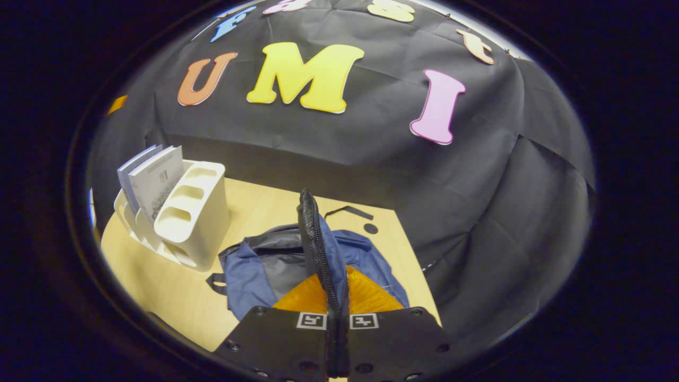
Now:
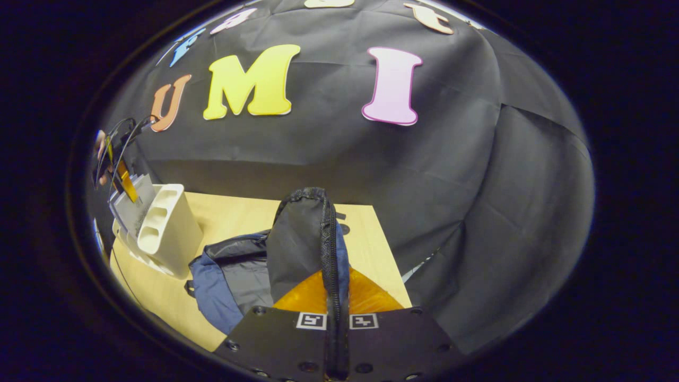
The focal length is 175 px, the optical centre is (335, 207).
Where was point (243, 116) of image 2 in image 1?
[292, 106]
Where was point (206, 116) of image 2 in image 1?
[250, 99]
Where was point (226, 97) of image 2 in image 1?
[278, 83]
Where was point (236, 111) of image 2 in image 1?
[287, 100]
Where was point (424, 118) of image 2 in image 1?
[455, 140]
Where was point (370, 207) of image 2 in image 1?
[392, 211]
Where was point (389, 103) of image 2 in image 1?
[433, 123]
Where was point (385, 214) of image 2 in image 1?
[407, 219]
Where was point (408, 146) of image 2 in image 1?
[436, 161]
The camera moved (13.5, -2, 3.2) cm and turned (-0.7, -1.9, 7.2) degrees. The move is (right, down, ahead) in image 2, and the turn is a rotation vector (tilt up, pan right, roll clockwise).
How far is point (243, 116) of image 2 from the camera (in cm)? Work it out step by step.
In image 1: (292, 106)
Lens distortion: too large to triangulate
Estimated depth ≈ 44.1 cm
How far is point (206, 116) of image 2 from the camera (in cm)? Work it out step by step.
In image 1: (250, 99)
Lens distortion: too large to triangulate
Estimated depth ≈ 42.4 cm
